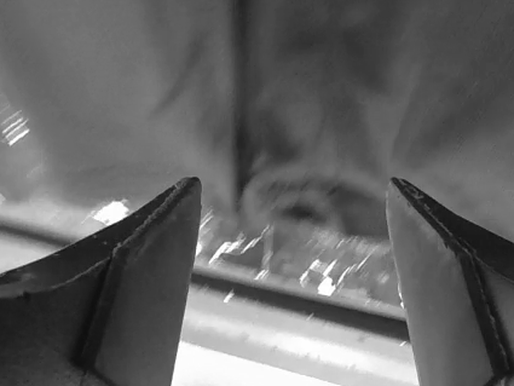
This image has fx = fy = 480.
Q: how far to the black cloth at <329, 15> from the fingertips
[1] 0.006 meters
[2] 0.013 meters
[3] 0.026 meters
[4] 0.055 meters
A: 4
